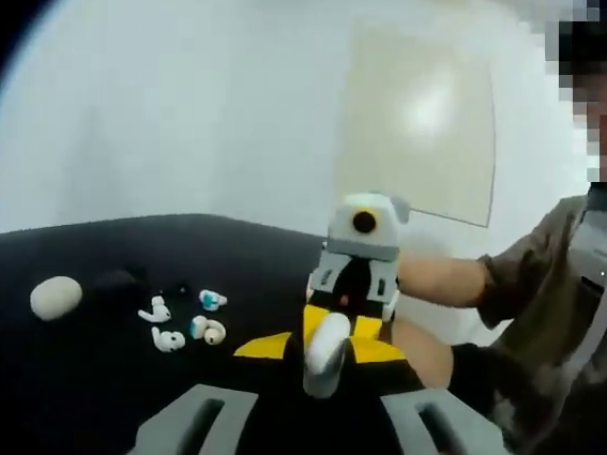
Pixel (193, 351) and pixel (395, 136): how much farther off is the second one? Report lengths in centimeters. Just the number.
54.4
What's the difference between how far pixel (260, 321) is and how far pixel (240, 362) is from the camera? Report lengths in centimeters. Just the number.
11.6
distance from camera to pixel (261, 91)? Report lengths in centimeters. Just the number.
75.8
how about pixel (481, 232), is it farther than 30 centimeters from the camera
yes
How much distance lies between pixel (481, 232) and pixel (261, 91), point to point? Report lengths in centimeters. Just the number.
97.8
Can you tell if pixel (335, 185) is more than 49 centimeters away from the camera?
yes
